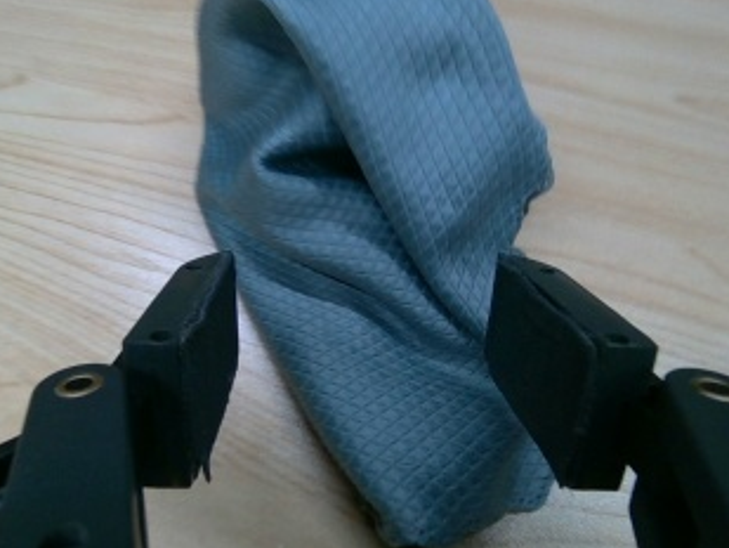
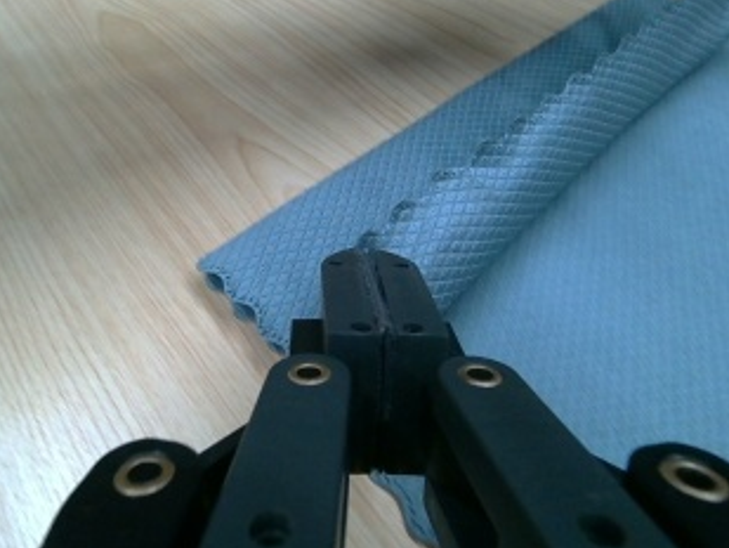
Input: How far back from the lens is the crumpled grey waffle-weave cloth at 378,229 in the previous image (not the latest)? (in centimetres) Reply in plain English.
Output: The depth of the crumpled grey waffle-weave cloth at 378,229 in the previous image (not the latest) is 10.7 cm.
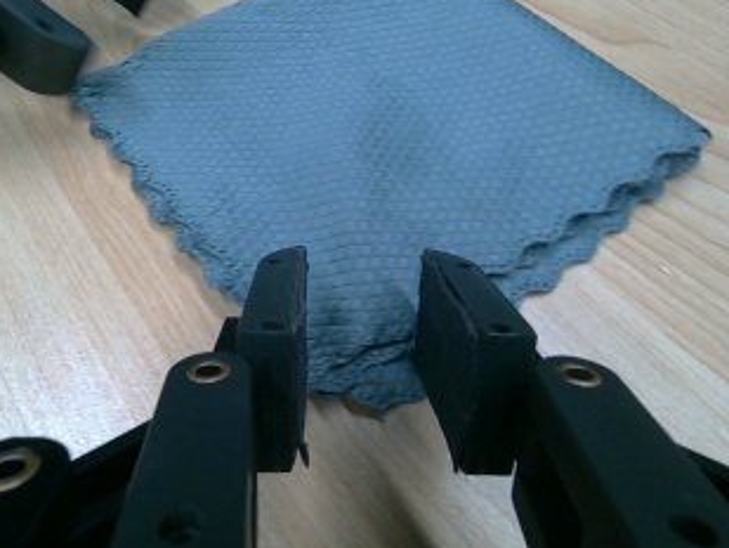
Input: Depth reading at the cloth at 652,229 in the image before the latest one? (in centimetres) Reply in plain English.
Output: Relative to the camera, the cloth at 652,229 in the image before the latest one sits at a depth of 16.8 cm.
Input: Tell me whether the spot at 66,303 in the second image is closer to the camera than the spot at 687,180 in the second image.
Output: Yes.
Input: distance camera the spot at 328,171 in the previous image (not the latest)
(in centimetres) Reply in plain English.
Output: In camera coordinates, the spot at 328,171 in the previous image (not the latest) has a depth of 17.6 cm.
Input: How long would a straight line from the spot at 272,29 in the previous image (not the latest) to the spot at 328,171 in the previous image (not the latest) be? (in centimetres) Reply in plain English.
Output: A straight line from the spot at 272,29 in the previous image (not the latest) to the spot at 328,171 in the previous image (not the latest) would be 10.0 cm long.
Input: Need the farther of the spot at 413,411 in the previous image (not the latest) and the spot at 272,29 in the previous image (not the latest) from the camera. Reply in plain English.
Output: For the spot at 413,411 in the previous image (not the latest) versus the spot at 272,29 in the previous image (not the latest), the deeper object is the spot at 272,29 in the previous image (not the latest).
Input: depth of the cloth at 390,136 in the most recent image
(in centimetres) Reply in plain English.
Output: The cloth at 390,136 in the most recent image appears at a camera distance of 13.3 cm.
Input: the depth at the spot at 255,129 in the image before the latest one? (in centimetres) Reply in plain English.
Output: From the lens, the spot at 255,129 in the image before the latest one is about 18.8 cm away.
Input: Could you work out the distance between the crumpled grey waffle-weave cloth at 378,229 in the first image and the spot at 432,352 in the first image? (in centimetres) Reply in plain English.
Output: distance from the crumpled grey waffle-weave cloth at 378,229 in the first image to the spot at 432,352 in the first image is roughly 2.7 cm
